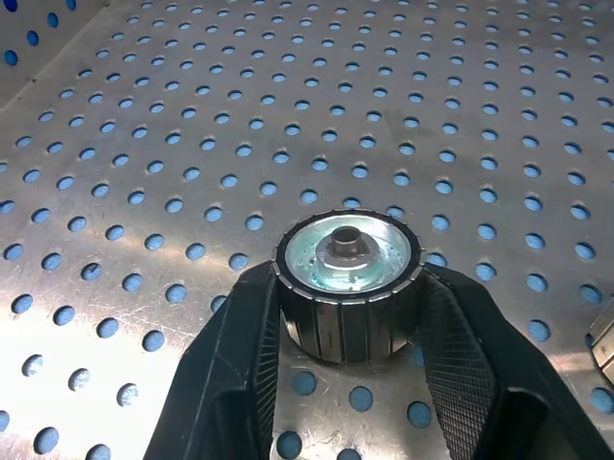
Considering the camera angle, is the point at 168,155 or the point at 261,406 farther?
the point at 168,155

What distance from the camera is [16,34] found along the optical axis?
7.46 inches

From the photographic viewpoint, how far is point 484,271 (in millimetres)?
130

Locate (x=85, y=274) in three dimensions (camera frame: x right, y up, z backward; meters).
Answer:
(-0.076, -0.016, -0.132)

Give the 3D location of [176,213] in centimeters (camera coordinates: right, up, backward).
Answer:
(-4.8, 0.6, -14.6)

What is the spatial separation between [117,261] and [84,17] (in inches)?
6.93

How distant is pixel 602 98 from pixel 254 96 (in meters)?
0.164

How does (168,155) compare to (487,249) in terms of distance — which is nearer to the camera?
(487,249)

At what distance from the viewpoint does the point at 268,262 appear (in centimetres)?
9.6

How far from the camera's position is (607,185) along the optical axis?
0.479ft

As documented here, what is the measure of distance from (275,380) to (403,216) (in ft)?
0.280

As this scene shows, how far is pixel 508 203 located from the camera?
5.64 inches

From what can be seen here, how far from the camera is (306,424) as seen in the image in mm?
104

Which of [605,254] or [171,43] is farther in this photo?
[171,43]

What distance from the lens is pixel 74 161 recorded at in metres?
0.165

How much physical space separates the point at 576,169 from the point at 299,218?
0.373 ft

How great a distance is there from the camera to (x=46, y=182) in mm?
158

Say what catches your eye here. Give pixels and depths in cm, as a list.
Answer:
- metal roller [346,251]: 9.3 cm
